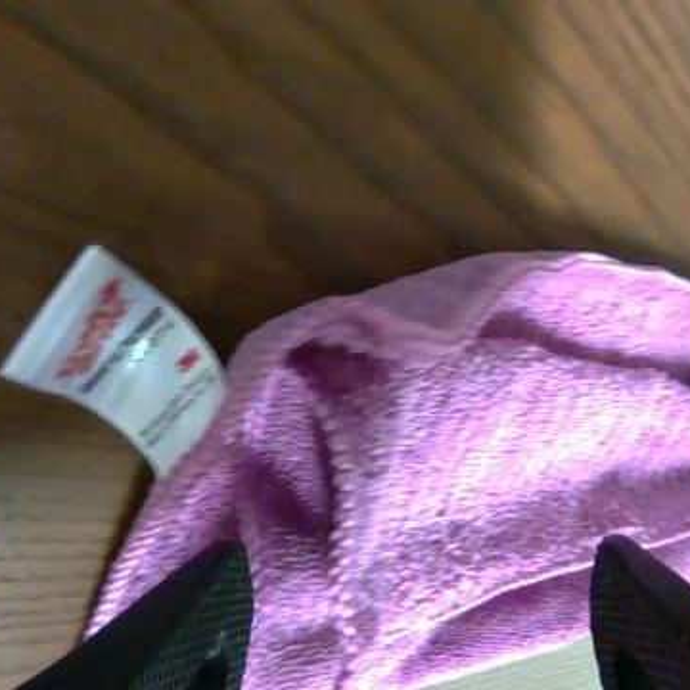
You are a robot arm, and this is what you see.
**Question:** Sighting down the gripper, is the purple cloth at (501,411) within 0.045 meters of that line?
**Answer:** Yes.

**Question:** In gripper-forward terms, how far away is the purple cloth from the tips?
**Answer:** 0.052 meters.

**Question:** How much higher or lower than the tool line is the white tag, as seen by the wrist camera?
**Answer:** 0.027 meters up.

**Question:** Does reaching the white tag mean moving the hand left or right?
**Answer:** Left.

